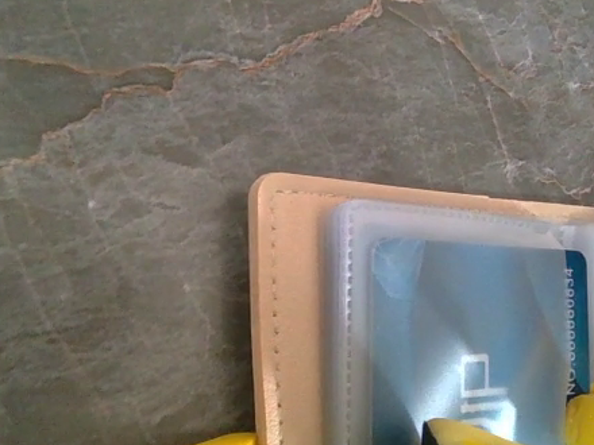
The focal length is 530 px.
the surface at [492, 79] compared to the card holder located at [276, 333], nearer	The card holder located at [276, 333].
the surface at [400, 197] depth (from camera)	115 mm.
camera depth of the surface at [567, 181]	140 mm.
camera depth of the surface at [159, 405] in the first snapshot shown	88 mm.
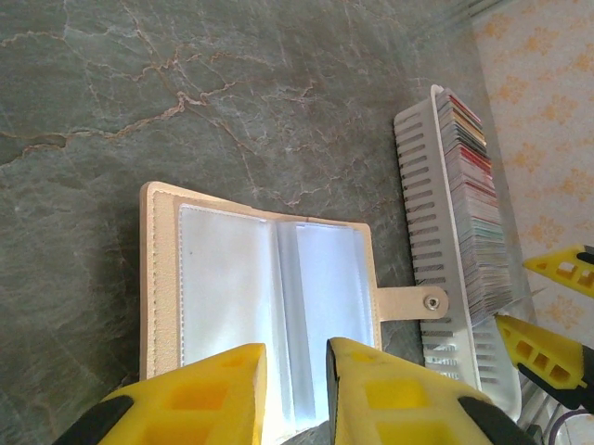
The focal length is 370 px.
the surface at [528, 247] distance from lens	668 mm.
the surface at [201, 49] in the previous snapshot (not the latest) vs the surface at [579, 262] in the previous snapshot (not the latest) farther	The surface at [579, 262] in the previous snapshot (not the latest).
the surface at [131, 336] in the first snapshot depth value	88 mm.
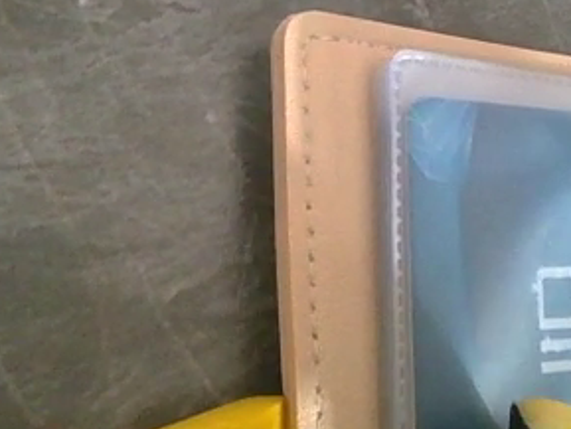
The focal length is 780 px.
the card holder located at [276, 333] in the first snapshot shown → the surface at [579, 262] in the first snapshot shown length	84 mm.
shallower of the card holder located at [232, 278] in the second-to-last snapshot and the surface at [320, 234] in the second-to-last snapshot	The card holder located at [232, 278] in the second-to-last snapshot.
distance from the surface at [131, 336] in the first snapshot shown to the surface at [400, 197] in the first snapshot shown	61 mm.
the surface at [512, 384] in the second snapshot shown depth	305 mm.
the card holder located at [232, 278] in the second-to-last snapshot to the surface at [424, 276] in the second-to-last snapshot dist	187 mm.
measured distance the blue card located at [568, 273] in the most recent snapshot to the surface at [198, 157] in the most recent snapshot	50 mm.
